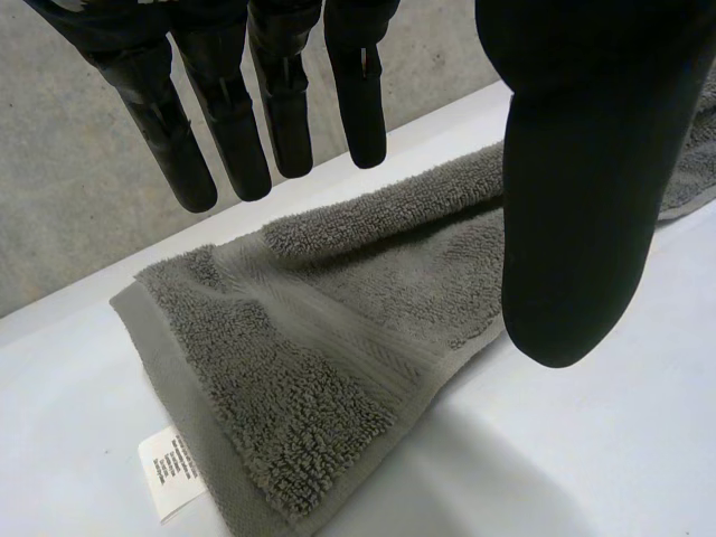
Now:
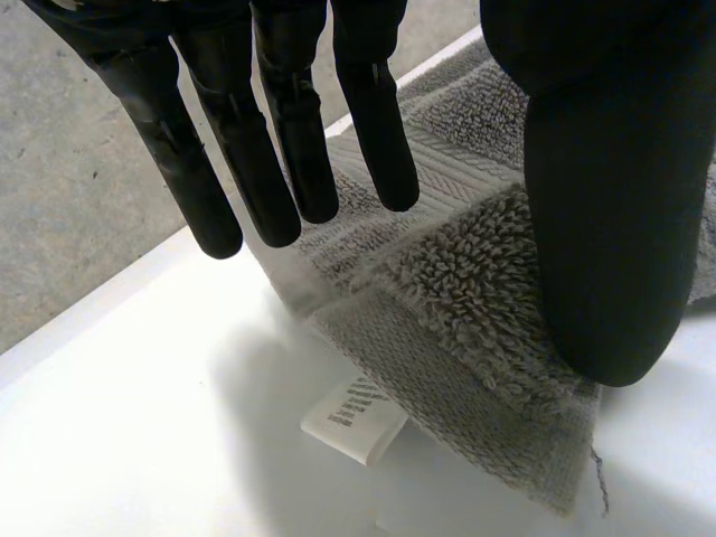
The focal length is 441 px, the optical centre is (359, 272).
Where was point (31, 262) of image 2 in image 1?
[130, 206]
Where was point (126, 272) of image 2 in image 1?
[197, 227]
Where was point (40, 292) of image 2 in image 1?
[132, 230]
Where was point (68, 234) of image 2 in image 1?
[160, 189]
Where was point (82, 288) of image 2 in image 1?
[162, 232]
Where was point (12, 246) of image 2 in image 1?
[120, 191]
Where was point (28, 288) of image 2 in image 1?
[124, 225]
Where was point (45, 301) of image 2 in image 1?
[134, 237]
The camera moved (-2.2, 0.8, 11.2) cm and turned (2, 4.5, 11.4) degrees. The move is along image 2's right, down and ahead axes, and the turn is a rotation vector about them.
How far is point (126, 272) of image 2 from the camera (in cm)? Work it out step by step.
In image 1: (197, 227)
Lens distortion: small
Corrected for the turn = (197, 227) rotated by (-2, -4.5, -11.4) degrees = (153, 279)
Parallax in x = 153 - 126 = 27 px
Pixels from centre = 153 - 359 = -206 px
Depth = (focal length * move right - pixels from centre * move ahead) / parallax = (441 * (-2.2) - (-206) * 11.2) / 27 = (-970.2 - (-2307.2)) / 27 = 1337 / 27 = 49.5 cm
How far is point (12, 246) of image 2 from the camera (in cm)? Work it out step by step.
In image 1: (120, 191)
Lens distortion: small
Corrected for the turn = (120, 191) rotated by (-2, -4.5, -11.4) degrees = (64, 258)
Parallax in x = 64 - 12 = 52 px
Pixels from centre = 64 - 359 = -295 px
Depth = (focal length * move right - pixels from centre * move ahead) / parallax = (441 * (-2.2) - (-295) * 11.2) / 52 = (-970.2 - (-3304)) / 52 = 2333.8 / 52 = 44.9 cm
